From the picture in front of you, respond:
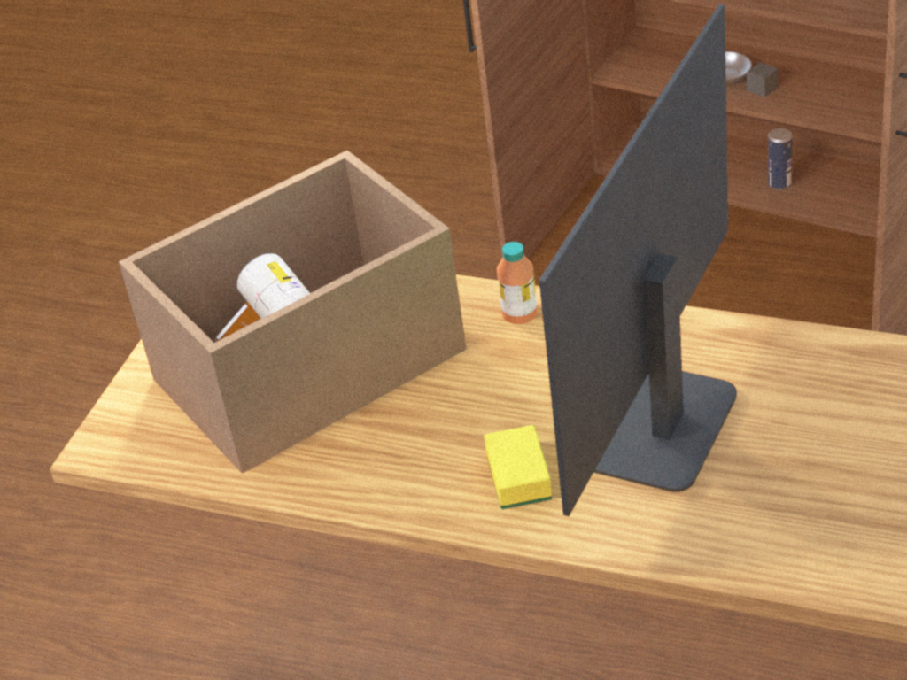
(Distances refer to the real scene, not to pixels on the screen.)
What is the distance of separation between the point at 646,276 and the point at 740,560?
1.223 feet

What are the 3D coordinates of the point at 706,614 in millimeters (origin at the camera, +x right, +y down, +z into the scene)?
(440, 479, 3138)

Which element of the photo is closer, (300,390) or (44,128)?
(300,390)

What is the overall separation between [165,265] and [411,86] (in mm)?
2103

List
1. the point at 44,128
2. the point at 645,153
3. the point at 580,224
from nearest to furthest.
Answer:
1. the point at 580,224
2. the point at 645,153
3. the point at 44,128

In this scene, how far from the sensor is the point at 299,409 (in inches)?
97.11

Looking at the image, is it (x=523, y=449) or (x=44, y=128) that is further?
(x=44, y=128)

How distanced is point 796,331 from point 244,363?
0.787 metres

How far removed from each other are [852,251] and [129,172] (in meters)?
1.739

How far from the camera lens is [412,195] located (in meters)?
4.182

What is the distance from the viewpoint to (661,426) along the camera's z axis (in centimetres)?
239.6

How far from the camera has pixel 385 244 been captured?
2.644m

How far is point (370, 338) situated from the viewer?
248.0 cm

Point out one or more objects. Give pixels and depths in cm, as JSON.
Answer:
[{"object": "monitor", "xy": [642, 294], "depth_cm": 225.5}]

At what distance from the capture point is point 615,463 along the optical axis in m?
2.384

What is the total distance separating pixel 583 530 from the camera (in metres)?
2.312

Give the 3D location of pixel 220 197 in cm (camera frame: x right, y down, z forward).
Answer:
(-55.0, -33.8, 426.2)

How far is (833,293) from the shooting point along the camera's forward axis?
375.1 cm
